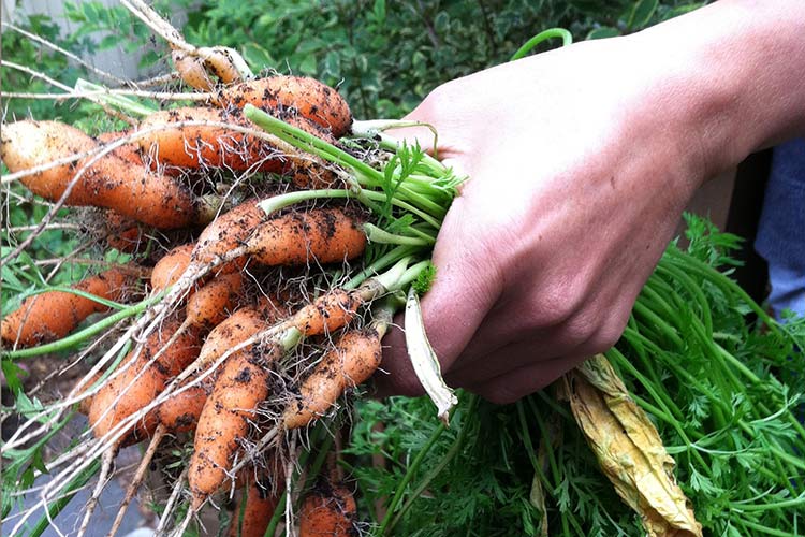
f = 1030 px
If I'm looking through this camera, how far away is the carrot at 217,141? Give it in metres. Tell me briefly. The depth is 0.370 m.
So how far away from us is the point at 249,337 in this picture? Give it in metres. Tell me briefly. Estimated at 0.359 m.
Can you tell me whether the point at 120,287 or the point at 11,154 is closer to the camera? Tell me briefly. the point at 11,154
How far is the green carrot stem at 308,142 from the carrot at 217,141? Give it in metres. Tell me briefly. The distance is about 0.037 m.
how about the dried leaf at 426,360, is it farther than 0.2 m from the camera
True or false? true
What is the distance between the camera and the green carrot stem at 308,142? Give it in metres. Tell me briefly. It's 0.355 m away.
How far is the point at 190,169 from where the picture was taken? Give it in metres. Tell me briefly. The point at 190,169 sits about 0.383 m away.
